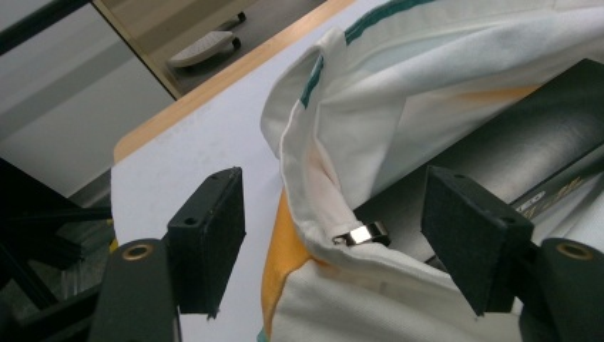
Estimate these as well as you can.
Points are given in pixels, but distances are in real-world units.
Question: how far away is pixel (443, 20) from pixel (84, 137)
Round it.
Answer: 147 centimetres

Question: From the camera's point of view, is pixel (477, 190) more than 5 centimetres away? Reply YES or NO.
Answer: YES

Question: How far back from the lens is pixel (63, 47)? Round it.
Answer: 109 centimetres

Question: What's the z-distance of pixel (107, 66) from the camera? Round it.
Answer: 119 centimetres

